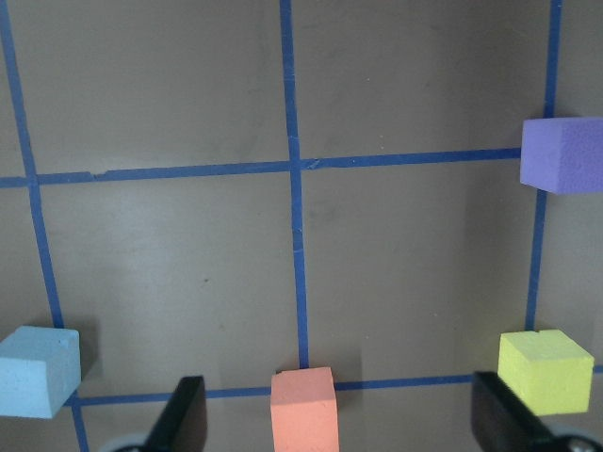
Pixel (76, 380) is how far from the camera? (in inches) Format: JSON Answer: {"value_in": 17.3}
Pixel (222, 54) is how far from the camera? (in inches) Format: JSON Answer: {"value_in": 15.0}
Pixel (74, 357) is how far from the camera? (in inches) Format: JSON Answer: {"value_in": 17.0}
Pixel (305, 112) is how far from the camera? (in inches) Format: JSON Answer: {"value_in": 15.5}
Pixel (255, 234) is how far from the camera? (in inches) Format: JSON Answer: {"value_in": 16.6}
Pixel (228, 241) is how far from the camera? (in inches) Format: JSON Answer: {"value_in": 16.6}
